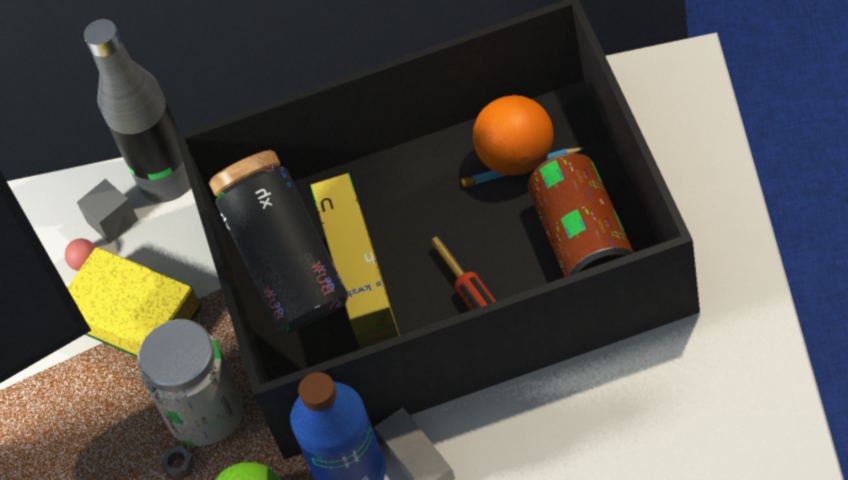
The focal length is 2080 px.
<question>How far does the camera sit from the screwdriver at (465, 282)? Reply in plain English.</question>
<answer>Somewhere near 192 cm.</answer>
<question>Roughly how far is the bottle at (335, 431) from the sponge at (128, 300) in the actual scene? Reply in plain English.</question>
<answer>31 cm</answer>
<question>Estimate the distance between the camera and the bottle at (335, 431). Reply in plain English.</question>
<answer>Approximately 175 cm.</answer>
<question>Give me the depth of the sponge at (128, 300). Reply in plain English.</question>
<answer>Somewhere near 195 cm.</answer>
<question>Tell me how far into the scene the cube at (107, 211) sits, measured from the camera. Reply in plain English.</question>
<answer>Around 202 cm.</answer>
